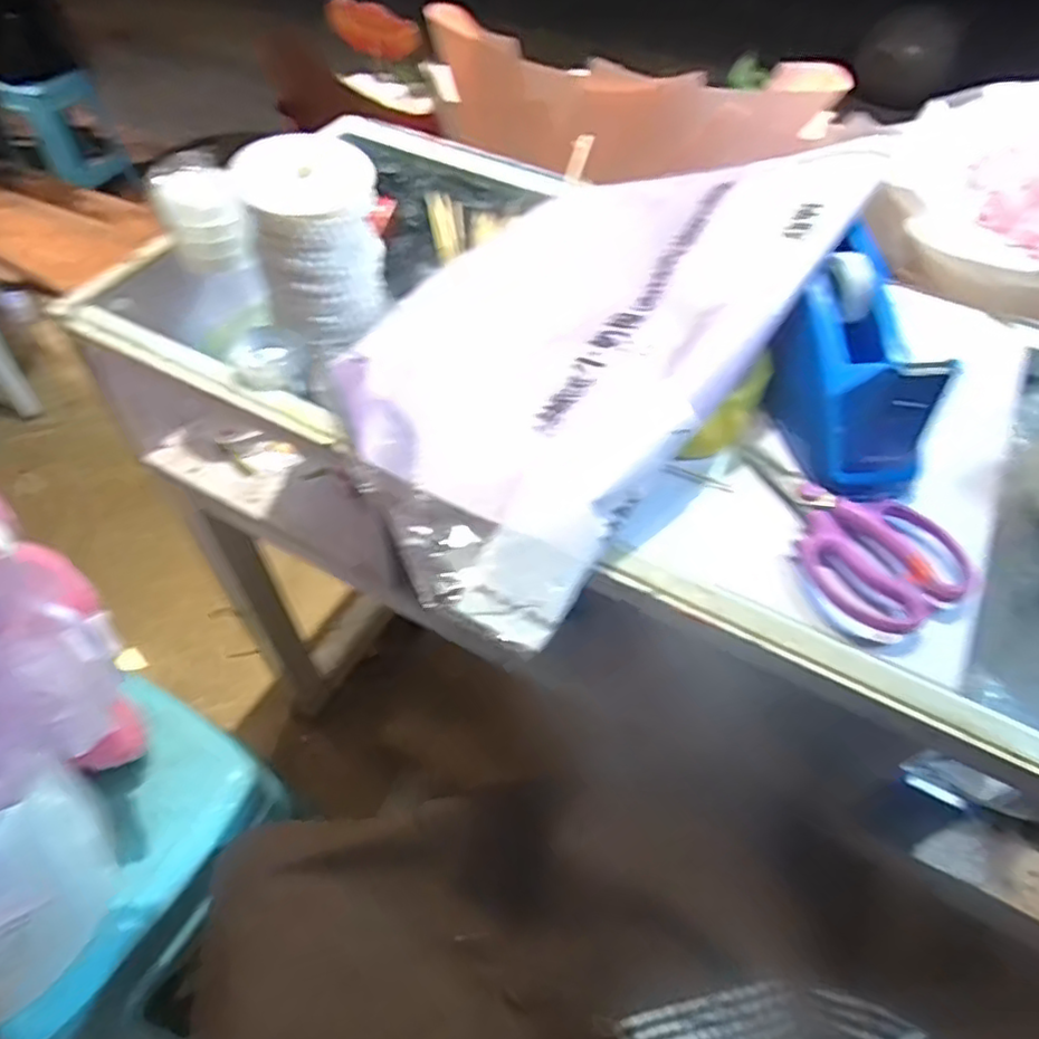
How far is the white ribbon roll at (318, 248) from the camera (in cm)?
54.0
